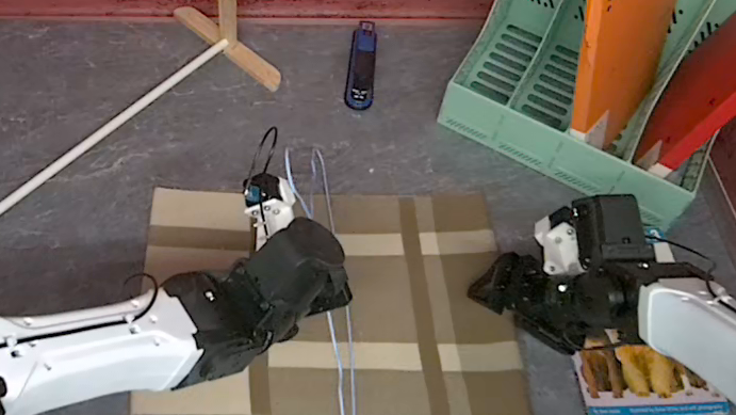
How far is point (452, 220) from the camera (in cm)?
100.3
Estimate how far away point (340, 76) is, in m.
1.163
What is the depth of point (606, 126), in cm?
102.0
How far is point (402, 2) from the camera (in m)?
1.247
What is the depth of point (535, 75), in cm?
116.0
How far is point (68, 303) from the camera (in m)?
0.935
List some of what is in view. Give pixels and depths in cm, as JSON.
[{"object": "dark blue small bottle", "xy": [363, 63], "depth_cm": 117.2}, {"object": "orange folder", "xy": [626, 15], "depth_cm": 86.2}, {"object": "green file organizer tray", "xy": [516, 72], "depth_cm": 116.6}]
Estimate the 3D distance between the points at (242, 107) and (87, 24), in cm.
30.2
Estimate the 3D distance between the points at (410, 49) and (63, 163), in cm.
55.2
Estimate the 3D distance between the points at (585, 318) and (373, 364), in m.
0.241
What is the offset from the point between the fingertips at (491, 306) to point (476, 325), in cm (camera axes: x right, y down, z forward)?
-2.4, 1.6, -2.2
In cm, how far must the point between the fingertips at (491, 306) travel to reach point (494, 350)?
5.1
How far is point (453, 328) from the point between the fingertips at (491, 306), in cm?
5.3
